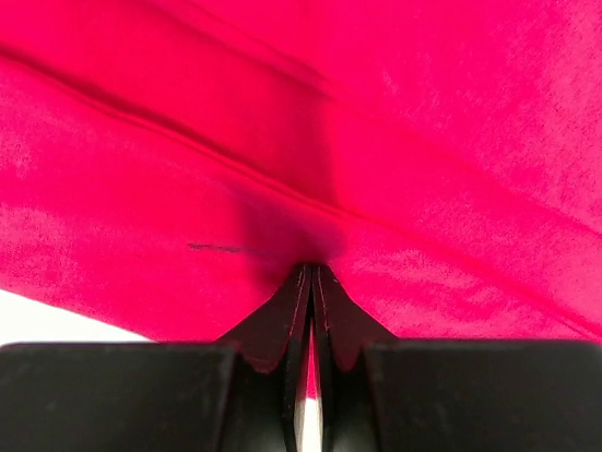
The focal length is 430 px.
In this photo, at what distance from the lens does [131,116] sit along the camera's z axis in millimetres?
115

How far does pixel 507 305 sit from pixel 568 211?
0.039 meters

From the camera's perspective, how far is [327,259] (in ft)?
0.451

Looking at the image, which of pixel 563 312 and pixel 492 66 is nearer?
pixel 492 66

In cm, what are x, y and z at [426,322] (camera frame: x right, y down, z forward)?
(4.5, 3.4, 15.3)

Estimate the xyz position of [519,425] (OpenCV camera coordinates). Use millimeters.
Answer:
(15, 14, 30)

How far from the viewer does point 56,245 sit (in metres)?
0.133

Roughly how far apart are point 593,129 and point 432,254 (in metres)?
0.060

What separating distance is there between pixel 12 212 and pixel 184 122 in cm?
5.9

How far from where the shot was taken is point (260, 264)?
0.460 ft

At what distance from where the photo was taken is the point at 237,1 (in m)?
0.104

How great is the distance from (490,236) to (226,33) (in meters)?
0.101

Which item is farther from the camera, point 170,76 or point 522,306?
point 522,306

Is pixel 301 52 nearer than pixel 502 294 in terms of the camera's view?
Yes

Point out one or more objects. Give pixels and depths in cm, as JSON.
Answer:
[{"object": "red cloth", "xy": [401, 83], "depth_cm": 11.4}]

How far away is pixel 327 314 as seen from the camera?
9.6 centimetres

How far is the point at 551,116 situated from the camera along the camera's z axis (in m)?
0.121

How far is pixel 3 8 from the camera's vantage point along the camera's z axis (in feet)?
0.344
